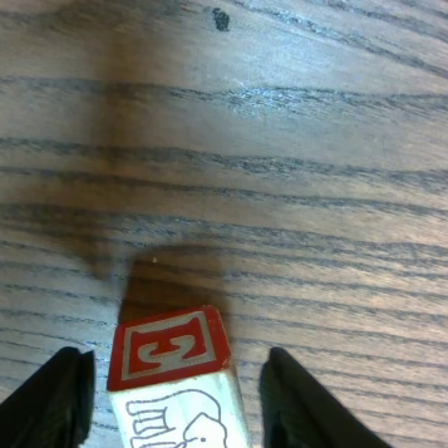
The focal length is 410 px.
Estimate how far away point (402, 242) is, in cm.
11.3
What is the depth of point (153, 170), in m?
0.106
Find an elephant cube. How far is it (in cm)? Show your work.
Position in the image: (175, 389)
Opposite edges: (112, 403), (235, 376)
Size in the image = sqrt((235 - 112)**2 + (403 - 376)**2) = 126 px
Physical size ~ 2.8 cm
Distance from the camera = focal length * physical size / size in the image = 410 * 2.8 / 126 = 9.1 cm
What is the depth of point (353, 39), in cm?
9.8
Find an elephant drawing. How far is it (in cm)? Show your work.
Position in the image: (177, 426)
Opposite edges: (133, 420), (220, 420)
Size in the image = 220 - 133 = 87 px
Physical size ~ 2.0 cm
Distance from the camera = focal length * physical size / size in the image = 410 * 2.0 / 87 = 9.4 cm
